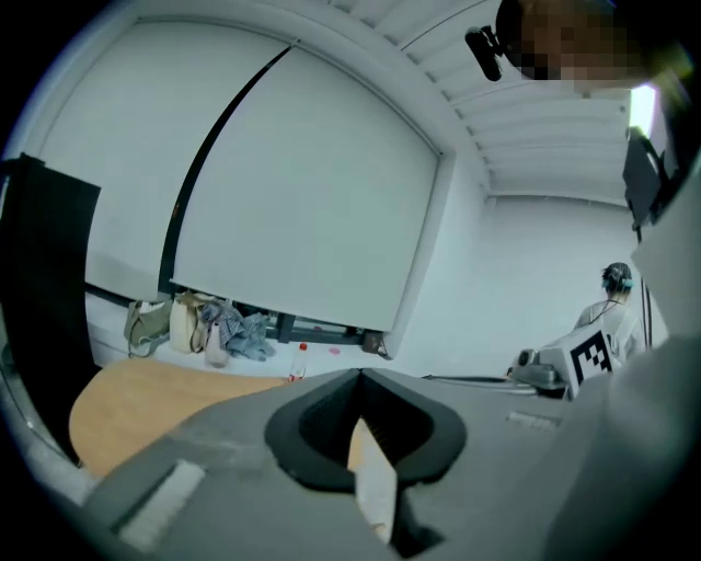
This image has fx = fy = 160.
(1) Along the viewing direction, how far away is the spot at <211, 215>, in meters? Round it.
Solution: 0.7 m.
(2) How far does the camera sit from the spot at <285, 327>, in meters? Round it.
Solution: 1.1 m.
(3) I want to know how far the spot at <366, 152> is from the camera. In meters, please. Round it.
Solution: 1.0 m.
